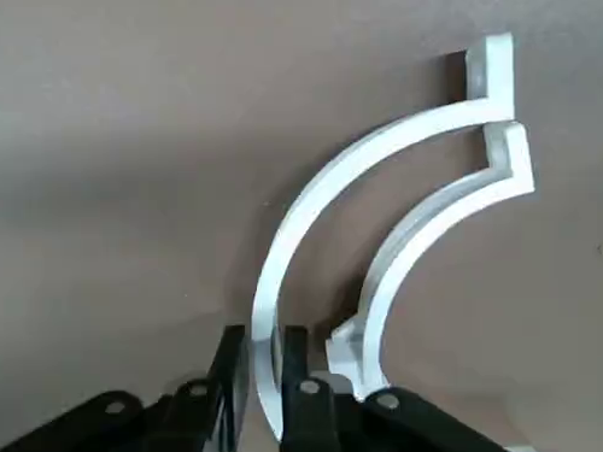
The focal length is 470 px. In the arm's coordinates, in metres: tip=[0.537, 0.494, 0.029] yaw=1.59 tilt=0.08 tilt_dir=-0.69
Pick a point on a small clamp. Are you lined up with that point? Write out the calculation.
Small clamp: pixel (419, 234)
Spot straight below the gripper: (269, 346)
Error right in the image ≈ 0.049 m
Error up in the image ≈ 0.037 m
Image right, in the arm's axes = (cos(yaw), sin(yaw)) = (cos(1.59), sin(1.59)) = (-0.019, 1.000)
Image up, in the arm's axes = (-sin(yaw), cos(yaw)) = (-1.000, -0.019)
Move = error right × image right + error up × image up = 0.049 × (-0.019, 1.000) + 0.037 × (-1.000, -0.019) = (-0.038, 0.048) m
Target = tip + move = (0.537, 0.494) + (-0.038, 0.048) = (0.499, 0.542) m
Distance to move = √((-0.038)² + 0.048²) = 0.061 m
Lined up (within 0.02 m)? 0.061 ≥ 0.02, so no
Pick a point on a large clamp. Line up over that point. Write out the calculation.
Large clamp: pixel (334, 186)
Spot straight below the gripper: (269, 346)
Error right in the image ≈ 0.021 m
Error up in the image ≈ 0.054 m
Image right, in the arm's axes = (cos(yaw), sin(yaw)) = (cos(1.59), sin(1.59)) = (-0.019, 1.000)
Image up, in the arm's axes = (-sin(yaw), cos(yaw)) = (-1.000, -0.019)
Move = error right × image right + error up × image up = 0.021 × (-0.019, 1.000) + 0.054 × (-1.000, -0.019) = (-0.054, 0.020) m
Target = tip + move = (0.537, 0.494) + (-0.054, 0.020) = (0.483, 0.514) m
Distance to move = √((-0.054)² + 0.020²) = 0.058 m
Lined up before moving (within 0.02 m)? 0.058 ≥ 0.02, so no
